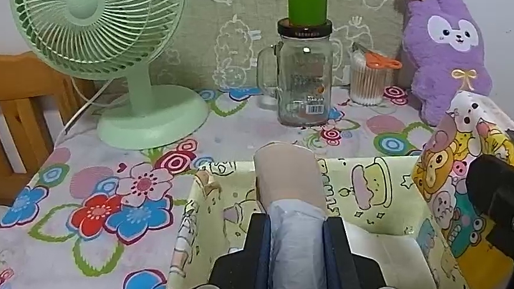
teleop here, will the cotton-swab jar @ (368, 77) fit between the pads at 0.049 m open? No.
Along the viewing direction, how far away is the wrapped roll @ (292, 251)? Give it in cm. 10.3 cm.
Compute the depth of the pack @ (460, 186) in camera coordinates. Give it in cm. 13.1 cm.
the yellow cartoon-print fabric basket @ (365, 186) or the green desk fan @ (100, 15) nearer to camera The yellow cartoon-print fabric basket.
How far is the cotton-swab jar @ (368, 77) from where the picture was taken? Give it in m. 0.538 m.
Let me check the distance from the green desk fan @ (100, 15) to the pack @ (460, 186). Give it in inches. 14.0 in.
